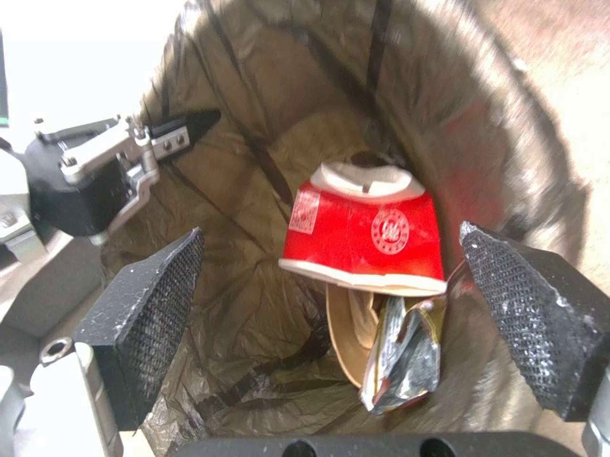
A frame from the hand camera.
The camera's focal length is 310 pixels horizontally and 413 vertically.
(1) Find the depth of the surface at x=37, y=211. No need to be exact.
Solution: 8 in
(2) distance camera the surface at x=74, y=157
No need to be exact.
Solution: 8 in
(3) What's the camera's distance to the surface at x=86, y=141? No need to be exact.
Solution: 9 in
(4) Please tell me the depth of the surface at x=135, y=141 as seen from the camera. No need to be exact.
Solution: 9 in
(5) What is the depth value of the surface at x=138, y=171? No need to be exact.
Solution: 10 in
